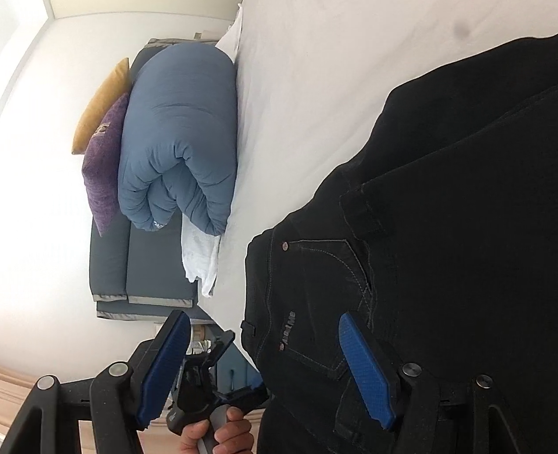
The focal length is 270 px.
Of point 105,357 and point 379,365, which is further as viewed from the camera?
point 105,357

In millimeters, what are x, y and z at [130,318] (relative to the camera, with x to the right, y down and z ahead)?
(-1006, 607, 1568)

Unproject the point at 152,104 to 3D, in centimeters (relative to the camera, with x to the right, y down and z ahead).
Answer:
(-39.5, -40.2, 73.8)

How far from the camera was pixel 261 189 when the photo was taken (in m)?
0.60

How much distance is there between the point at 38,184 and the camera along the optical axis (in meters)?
1.44

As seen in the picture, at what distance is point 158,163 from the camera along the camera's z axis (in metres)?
0.73

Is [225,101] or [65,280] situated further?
[65,280]

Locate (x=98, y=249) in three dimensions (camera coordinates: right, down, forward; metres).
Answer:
(-1.211, 0.129, 1.528)

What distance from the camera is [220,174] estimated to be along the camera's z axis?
76.4 centimetres

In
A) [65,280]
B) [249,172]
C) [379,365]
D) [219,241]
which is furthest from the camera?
[65,280]

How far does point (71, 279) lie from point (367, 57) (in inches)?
82.72

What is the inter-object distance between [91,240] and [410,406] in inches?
77.33

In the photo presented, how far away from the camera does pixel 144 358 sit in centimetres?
7.6

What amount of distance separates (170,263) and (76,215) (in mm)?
857

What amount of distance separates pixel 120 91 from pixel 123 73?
0.291ft

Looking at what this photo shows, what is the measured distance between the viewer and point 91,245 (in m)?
1.52

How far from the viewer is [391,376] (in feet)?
0.24

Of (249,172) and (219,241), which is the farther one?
(219,241)

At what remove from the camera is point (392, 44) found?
225 millimetres

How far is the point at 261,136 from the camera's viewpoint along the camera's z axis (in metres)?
0.63

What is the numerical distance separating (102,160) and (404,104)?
93.2 centimetres

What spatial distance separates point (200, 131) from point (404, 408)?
30.19 inches

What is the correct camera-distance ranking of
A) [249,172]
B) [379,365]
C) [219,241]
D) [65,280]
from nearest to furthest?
[379,365] < [249,172] < [219,241] < [65,280]
